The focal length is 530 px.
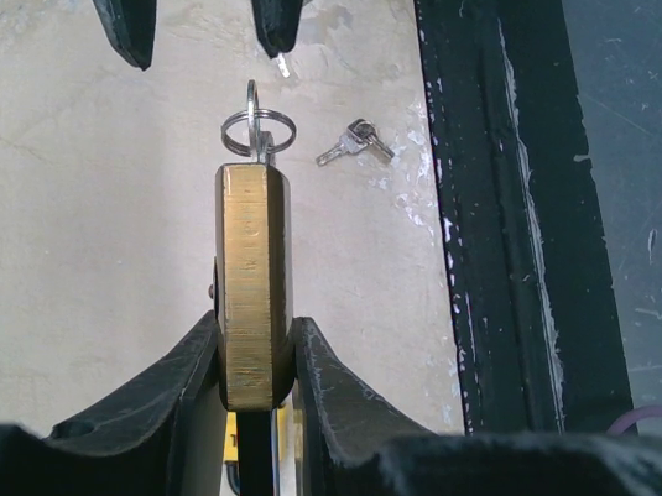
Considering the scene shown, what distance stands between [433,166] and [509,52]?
0.358ft

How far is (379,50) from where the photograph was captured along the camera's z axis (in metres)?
0.426

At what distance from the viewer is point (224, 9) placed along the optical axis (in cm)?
43.0

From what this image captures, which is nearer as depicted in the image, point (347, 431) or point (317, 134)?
point (347, 431)

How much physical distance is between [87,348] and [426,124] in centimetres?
30.3

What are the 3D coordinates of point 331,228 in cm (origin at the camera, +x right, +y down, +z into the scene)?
(-0.1, -1.5, 39.5)

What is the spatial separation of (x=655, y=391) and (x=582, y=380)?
0.048 meters

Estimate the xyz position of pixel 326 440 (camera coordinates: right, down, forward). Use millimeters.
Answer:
(-1, 26, 71)

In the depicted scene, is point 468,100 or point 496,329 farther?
point 468,100

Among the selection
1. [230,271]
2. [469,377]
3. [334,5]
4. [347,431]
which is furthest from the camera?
[334,5]

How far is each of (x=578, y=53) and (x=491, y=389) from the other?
263 mm

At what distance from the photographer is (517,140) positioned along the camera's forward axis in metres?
0.405

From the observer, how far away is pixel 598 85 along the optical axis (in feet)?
1.359

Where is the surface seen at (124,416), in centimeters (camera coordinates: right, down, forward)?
(-3.1, 2.5, 7.7)

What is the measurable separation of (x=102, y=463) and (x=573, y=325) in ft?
1.245

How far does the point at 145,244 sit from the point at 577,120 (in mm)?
336

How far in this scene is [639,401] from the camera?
369 mm

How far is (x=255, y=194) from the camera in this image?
0.315ft

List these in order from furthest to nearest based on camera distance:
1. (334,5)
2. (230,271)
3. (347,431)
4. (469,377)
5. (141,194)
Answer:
(334,5) > (141,194) > (469,377) > (230,271) > (347,431)

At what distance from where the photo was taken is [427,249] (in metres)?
0.394

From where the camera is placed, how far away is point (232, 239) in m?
0.096

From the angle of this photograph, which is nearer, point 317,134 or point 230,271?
point 230,271

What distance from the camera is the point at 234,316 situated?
0.315ft
